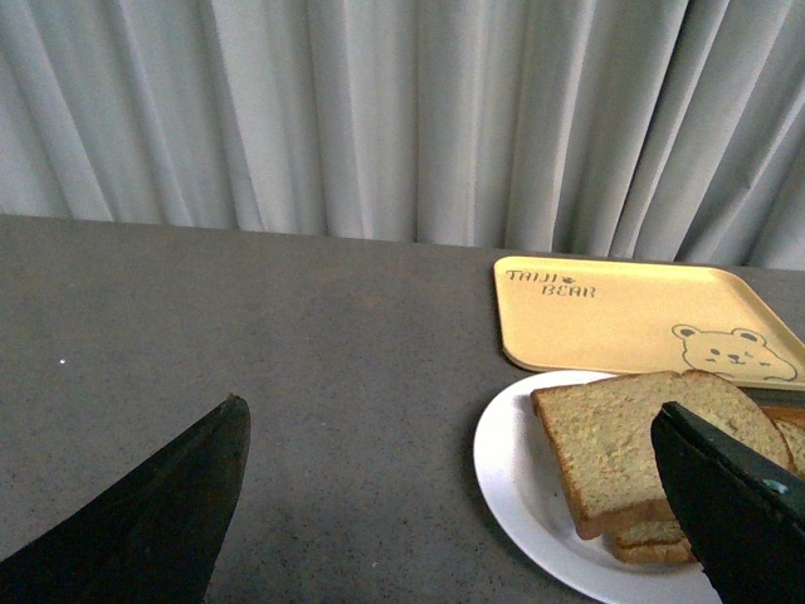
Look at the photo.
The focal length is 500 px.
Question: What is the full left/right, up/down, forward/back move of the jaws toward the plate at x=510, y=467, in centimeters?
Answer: 6.9 centimetres to the right, 20.9 centimetres down, 17.8 centimetres forward.

